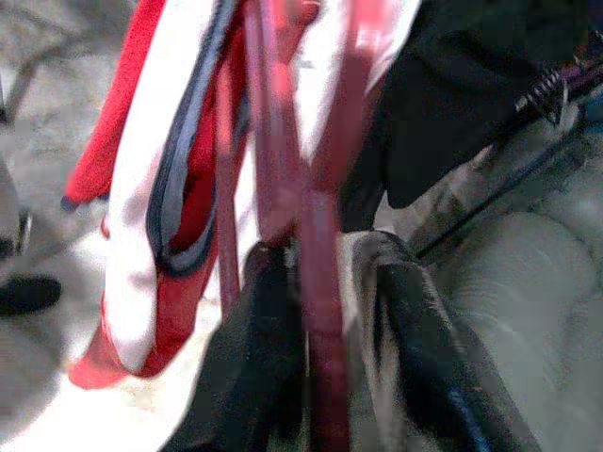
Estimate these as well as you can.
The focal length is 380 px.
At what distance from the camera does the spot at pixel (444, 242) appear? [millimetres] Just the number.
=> 946
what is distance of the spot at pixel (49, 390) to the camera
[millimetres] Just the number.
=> 576
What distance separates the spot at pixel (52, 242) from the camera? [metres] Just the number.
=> 0.664
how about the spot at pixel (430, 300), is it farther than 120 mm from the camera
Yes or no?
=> No
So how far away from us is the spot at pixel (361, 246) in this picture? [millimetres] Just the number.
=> 89
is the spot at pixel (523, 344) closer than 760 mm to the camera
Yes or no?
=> Yes
